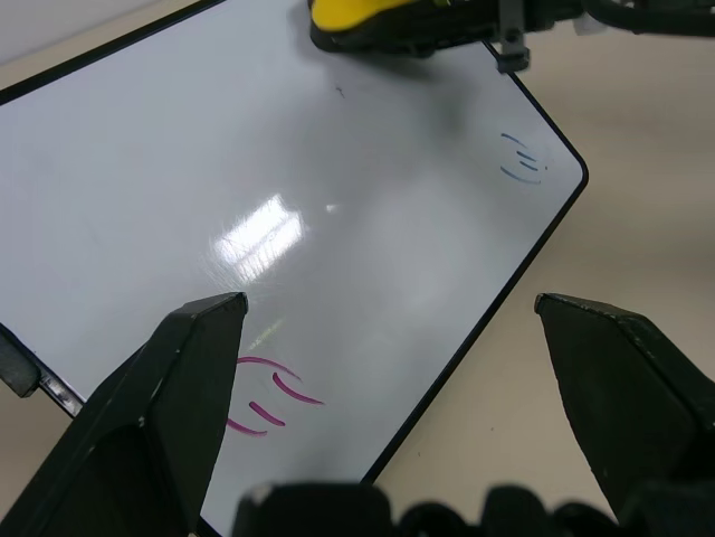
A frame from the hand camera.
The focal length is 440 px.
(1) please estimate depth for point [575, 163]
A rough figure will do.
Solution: 263 millimetres
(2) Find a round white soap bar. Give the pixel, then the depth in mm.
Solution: I can't spot any round white soap bar.
